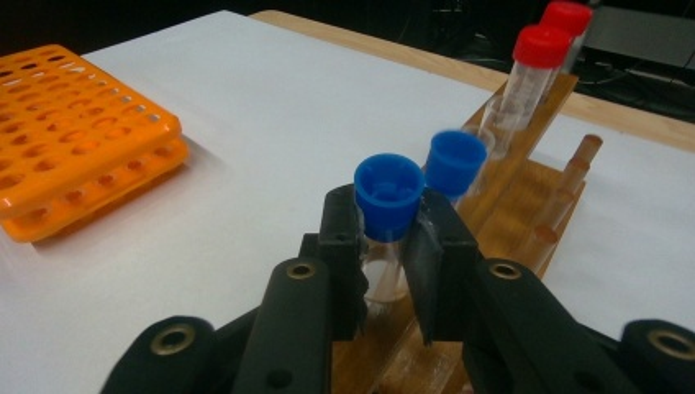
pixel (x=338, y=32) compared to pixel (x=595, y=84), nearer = pixel (x=338, y=32)
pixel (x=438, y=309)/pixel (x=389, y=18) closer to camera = pixel (x=438, y=309)
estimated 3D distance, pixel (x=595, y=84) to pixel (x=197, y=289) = 1992 mm
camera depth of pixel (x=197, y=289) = 214 mm
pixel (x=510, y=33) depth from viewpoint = 1621 mm
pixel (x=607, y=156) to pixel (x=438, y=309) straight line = 306 mm
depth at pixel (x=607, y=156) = 300 mm
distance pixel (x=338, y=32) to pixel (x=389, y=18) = 1051 mm
